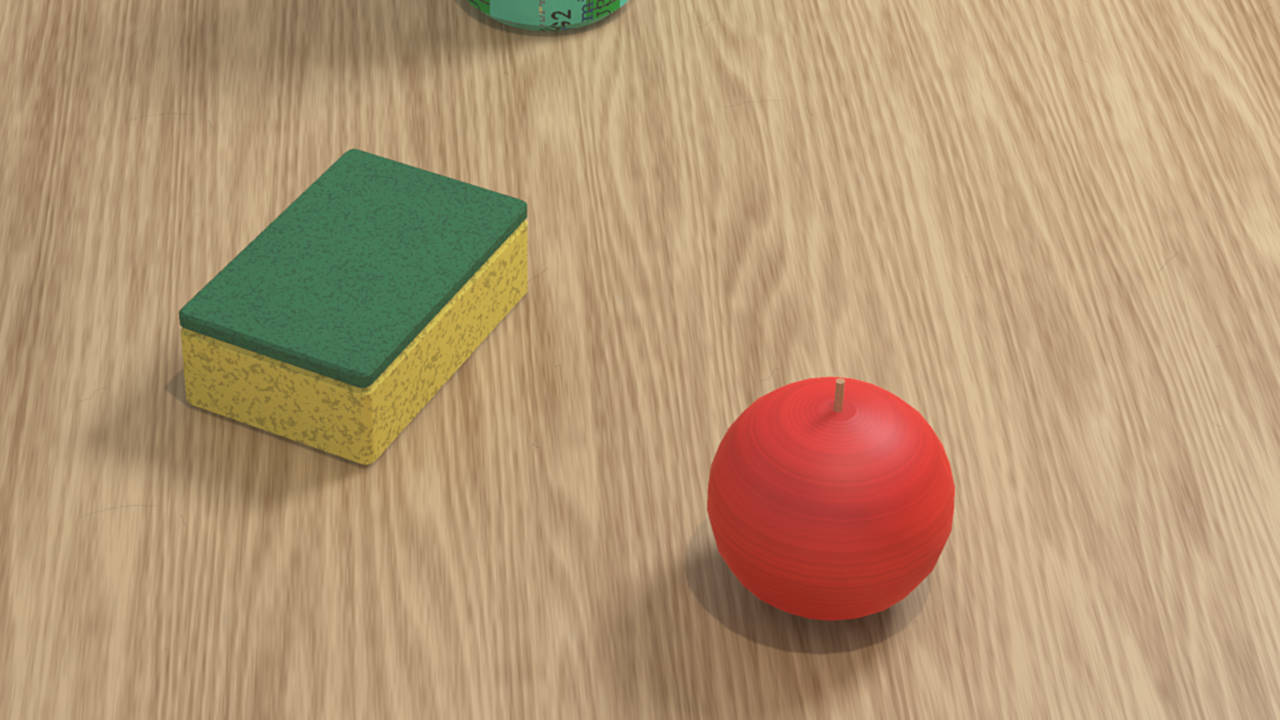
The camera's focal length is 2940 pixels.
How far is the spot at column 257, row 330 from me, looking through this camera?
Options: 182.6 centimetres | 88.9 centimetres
88.9 centimetres
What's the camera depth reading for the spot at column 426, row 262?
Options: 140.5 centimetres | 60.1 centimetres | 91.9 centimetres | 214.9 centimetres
91.9 centimetres
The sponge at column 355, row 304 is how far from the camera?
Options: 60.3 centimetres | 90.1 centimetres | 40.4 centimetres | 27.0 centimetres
90.1 centimetres
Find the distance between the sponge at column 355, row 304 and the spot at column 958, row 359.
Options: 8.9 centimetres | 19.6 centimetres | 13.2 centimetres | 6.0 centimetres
19.6 centimetres
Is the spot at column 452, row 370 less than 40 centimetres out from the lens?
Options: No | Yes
No
